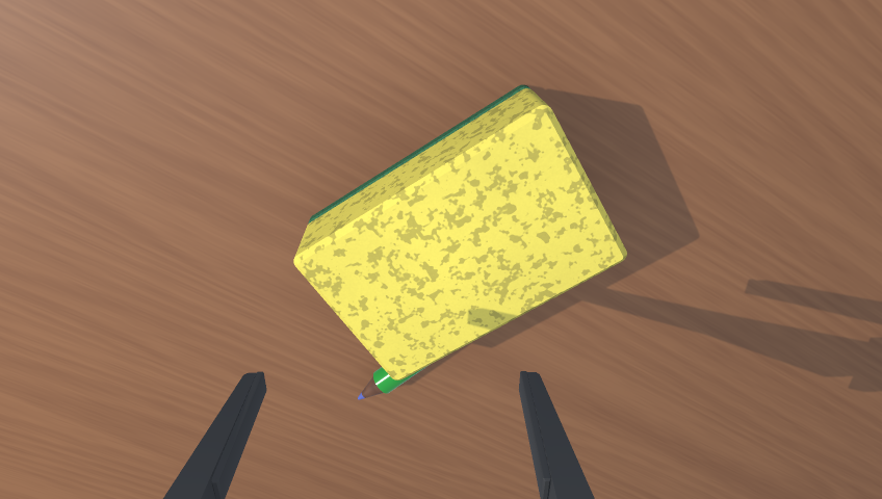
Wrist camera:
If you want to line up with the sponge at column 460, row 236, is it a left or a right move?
right
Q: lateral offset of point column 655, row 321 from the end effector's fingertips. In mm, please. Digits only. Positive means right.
107
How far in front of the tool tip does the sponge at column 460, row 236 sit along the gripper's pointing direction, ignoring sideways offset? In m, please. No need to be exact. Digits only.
0.05
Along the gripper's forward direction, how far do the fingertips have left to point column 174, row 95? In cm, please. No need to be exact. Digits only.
9
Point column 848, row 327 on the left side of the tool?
no
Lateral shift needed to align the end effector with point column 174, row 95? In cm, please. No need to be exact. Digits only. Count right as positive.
-8
